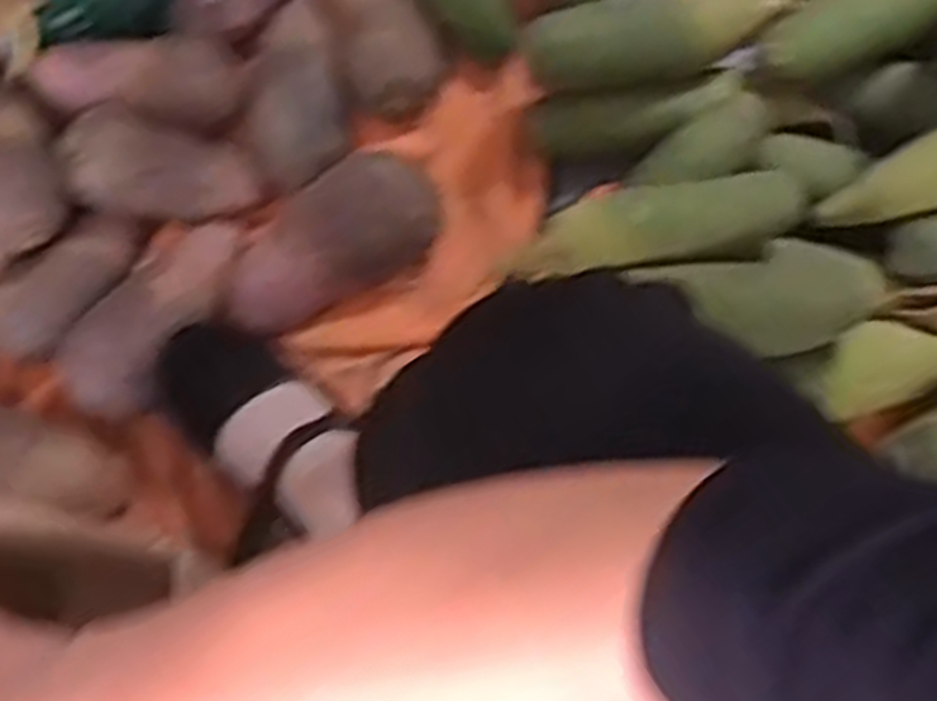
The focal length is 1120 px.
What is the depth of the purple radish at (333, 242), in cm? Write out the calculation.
Edges: (228, 320), (429, 178)
Real size ≈ 17.0 cm
Apparent size = sqrt((429 - 228)^2 + (320 - 178)^2) = 246 px
Distance = focal length * real size / apparent size = 1120 * 17.0 / 246 = 77.4 cm
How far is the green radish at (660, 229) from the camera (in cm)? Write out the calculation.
Edges: (526, 248), (806, 210)
Real size ≈ 18.9 cm
Apparent size = sqrt((806 - 526)^2 + (248 - 210)^2) = 283 px
Distance = focal length * real size / apparent size = 1120 * 18.9 / 283 = 74.8 cm
